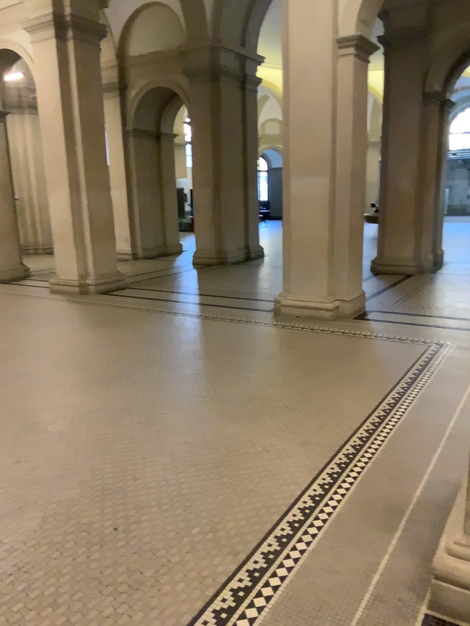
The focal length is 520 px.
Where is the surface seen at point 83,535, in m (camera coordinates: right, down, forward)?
(-0.69, 1.05, 2.37)

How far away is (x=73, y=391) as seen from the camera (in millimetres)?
4156

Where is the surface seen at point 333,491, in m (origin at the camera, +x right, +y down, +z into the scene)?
(0.51, 0.96, 2.68)

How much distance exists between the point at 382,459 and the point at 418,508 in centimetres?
49

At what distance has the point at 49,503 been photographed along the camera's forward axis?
262cm

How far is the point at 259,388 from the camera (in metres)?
4.12

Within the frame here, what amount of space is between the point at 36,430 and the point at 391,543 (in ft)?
7.69

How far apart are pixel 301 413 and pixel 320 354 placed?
1.34 meters

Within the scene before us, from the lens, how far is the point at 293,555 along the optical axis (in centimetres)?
221

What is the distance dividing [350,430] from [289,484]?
77cm

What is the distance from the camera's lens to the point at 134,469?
2936 mm

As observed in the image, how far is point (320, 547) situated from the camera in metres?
2.26

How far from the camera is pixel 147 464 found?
299cm

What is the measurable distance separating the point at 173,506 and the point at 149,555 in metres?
0.37

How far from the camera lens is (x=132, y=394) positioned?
161 inches

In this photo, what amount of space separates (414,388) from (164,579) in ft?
8.45

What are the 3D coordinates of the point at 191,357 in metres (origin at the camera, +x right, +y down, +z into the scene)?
(-0.41, 0.49, 4.95)

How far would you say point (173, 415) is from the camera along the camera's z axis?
12.0ft
